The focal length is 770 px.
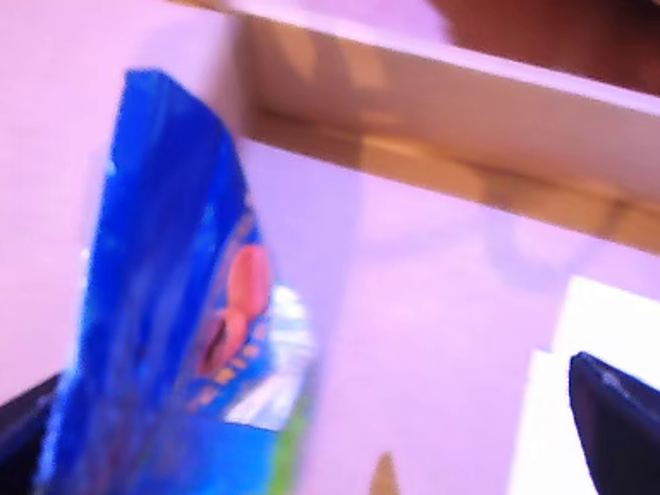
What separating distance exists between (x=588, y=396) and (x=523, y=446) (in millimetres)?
115

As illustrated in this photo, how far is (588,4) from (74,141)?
0.184 meters

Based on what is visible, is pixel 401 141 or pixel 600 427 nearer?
pixel 600 427

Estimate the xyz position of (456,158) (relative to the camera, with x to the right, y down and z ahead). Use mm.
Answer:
(41, -29, 254)

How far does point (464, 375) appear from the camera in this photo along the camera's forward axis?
240mm

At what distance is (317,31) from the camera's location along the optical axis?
20.1cm

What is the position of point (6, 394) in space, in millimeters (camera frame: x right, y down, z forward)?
(-100, 45, 241)

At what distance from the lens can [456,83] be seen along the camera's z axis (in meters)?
0.207

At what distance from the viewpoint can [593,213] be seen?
0.830 ft

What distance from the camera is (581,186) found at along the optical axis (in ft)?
0.818

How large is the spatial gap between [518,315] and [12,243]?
0.536 ft

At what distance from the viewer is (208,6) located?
27.2 cm

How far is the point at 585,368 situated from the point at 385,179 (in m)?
0.137

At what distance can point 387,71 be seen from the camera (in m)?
0.211

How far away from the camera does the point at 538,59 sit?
0.267m

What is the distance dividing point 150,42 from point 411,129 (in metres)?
0.098

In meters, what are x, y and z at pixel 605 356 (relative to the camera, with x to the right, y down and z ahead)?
(0.083, 0.033, 0.241)

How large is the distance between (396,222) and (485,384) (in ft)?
0.187

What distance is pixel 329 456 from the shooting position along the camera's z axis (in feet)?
0.770

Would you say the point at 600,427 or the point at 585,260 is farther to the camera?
the point at 585,260
